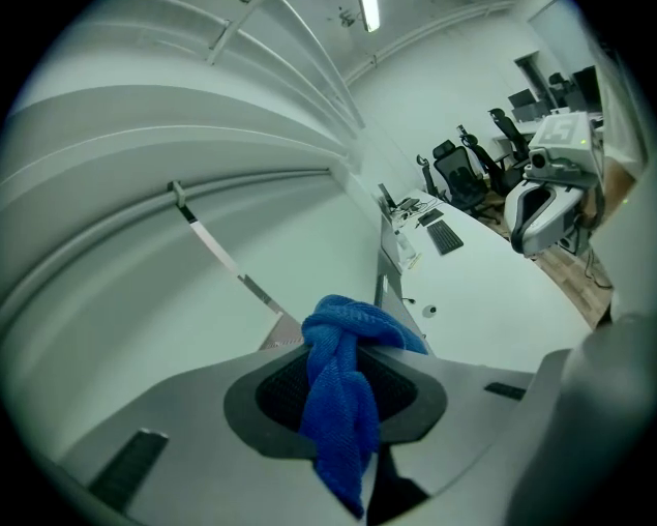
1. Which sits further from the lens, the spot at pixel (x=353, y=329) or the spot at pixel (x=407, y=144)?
The spot at pixel (x=407, y=144).
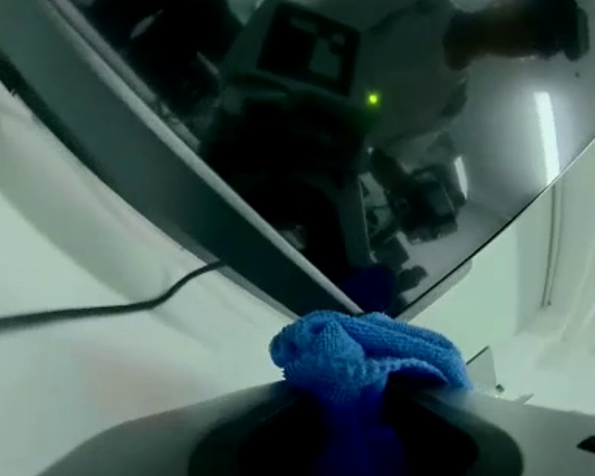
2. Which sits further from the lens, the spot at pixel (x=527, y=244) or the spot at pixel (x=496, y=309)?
The spot at pixel (x=496, y=309).
